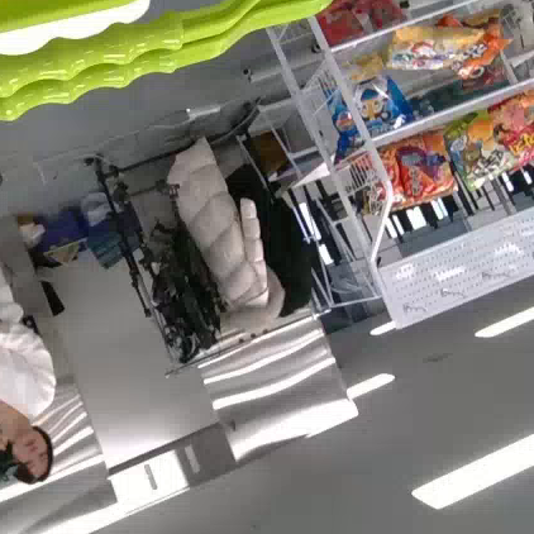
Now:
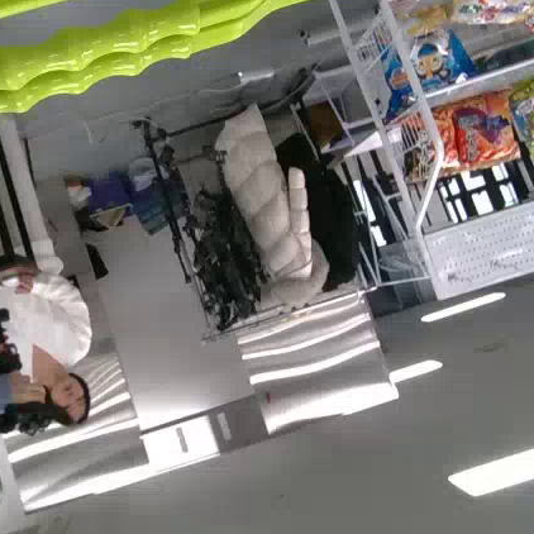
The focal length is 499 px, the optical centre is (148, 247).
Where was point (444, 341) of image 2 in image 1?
[394, 352]
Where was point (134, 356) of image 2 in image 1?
[97, 393]
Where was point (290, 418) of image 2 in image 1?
[255, 443]
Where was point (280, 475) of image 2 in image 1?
[251, 503]
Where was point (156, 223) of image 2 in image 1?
[111, 256]
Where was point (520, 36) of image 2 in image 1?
[447, 77]
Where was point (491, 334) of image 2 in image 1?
[436, 344]
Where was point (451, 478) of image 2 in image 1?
[414, 493]
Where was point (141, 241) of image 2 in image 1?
[97, 275]
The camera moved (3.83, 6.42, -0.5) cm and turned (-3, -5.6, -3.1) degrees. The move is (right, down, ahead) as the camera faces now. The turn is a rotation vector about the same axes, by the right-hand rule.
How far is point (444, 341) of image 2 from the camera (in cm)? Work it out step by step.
In image 1: (394, 352)
Lens distortion: small
Without the rotation = (394, 352) rotated by (3, 5.6, 3.1) degrees = (449, 345)
Shift in x = 449 − 444 = 5 px, too small to triangulate
Estimated depth ≈ 589.4 cm
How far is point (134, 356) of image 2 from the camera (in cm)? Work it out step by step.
In image 1: (97, 393)
Lens distortion: small
Without the rotation = (97, 393) rotated by (3, 5.6, 3.1) degrees = (139, 363)
Shift in y = 363 − 356 = 7 px, too small to triangulate
Estimated depth ≈ 500.8 cm
